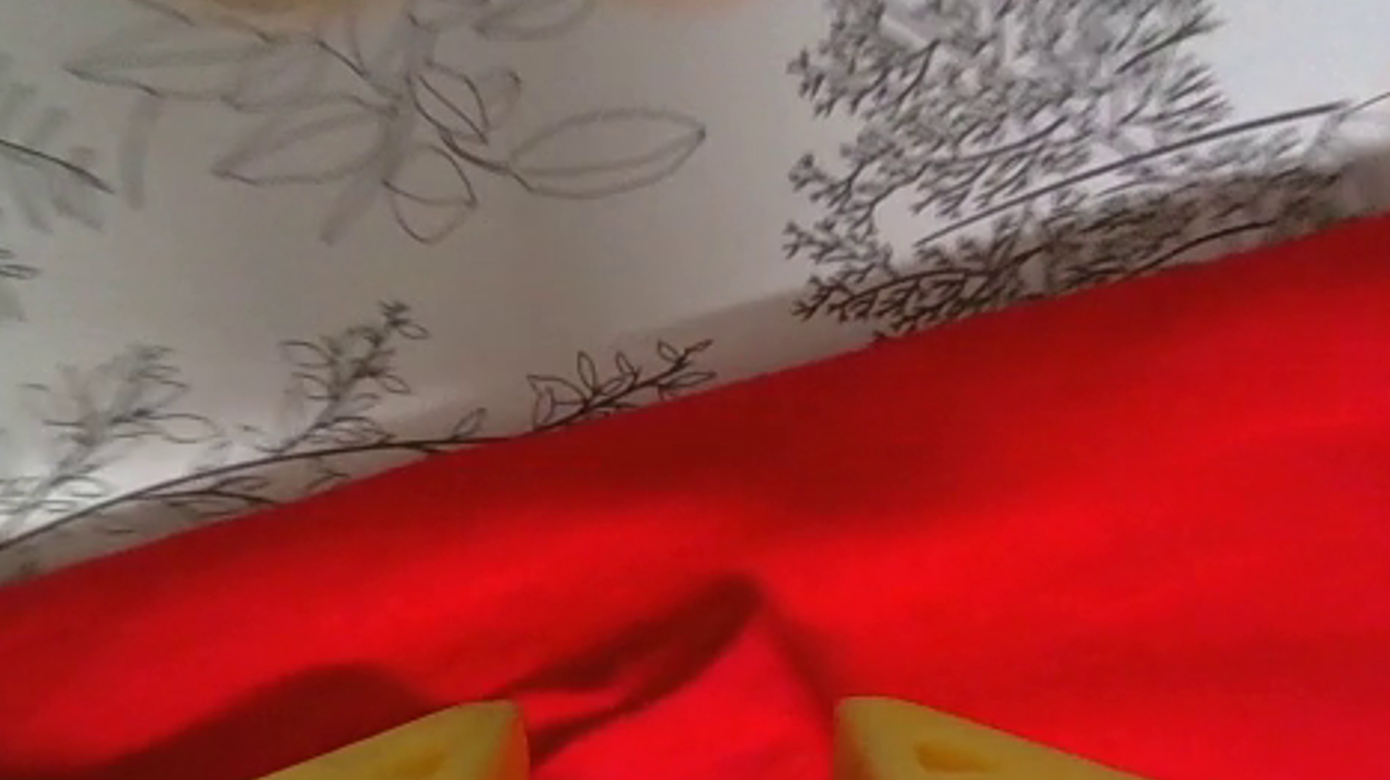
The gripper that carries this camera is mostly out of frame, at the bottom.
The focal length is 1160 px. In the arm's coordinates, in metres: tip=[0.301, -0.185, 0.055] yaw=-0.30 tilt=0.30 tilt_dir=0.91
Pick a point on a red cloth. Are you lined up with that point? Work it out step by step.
Red cloth: pixel (1239, 531)
Spot straight below the gripper: (650, 617)
Gap right in the image ≈ 0.065 m
Gap up in the image ≈ 0.006 m
Image right, in the arm's axes = (cos(yaw), sin(yaw)) = (cos(-0.30), sin(-0.30)) = (0.955, -0.296)
Image up, in the arm's axes = (-sin(yaw), cos(yaw)) = (0.296, 0.955)
Move = gap right · image right + gap up · image up = 0.065 · (0.955, -0.296) + 0.006 · (0.296, 0.955) = (0.064, -0.014) m
Target = tip + move = (0.301, -0.185) + (0.064, -0.014) = (0.365, -0.199) m
Length of the move = √(0.064² + (-0.014)²) = 0.066 m
Lined up (within 0.02 m)? 0.066 ≥ 0.02, so no
